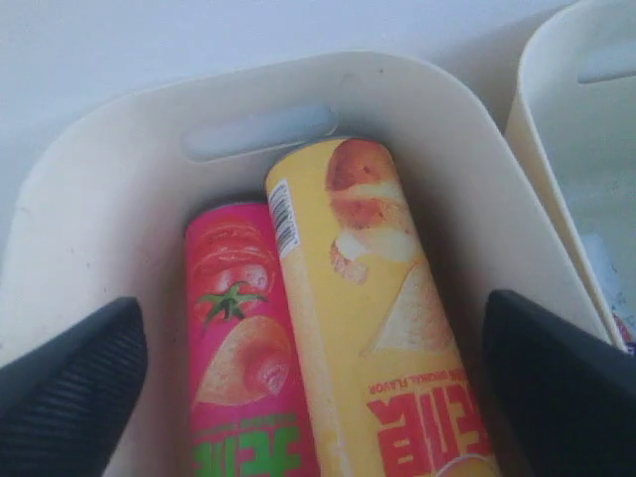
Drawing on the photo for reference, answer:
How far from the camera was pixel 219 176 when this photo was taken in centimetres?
27.7

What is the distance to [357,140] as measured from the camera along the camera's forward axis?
0.773 ft

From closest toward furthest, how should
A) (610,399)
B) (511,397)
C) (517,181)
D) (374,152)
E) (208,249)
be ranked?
(610,399), (511,397), (517,181), (374,152), (208,249)

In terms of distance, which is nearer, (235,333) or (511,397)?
(511,397)

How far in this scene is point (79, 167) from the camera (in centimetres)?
21.5

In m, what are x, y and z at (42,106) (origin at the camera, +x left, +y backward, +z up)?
(0.121, -0.219, 0.048)

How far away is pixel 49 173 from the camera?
0.672 feet

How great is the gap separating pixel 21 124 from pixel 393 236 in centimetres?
17.6

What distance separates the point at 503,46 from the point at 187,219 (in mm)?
186

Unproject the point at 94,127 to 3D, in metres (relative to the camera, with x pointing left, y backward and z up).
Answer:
(0.097, -0.216, 0.039)

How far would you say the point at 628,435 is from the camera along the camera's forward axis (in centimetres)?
6.2

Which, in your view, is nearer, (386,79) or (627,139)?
(386,79)

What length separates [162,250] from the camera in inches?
10.75

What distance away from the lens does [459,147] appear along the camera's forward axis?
0.198m

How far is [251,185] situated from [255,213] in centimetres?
2.8

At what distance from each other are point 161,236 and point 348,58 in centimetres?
14.0

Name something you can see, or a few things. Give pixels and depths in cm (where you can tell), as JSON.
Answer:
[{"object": "triangle bin", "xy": [89, 210], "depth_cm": 21.7}, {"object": "yellow chip tube", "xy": [387, 317]}, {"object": "pink tube", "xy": [244, 348]}]

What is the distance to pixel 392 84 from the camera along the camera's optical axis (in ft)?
0.687
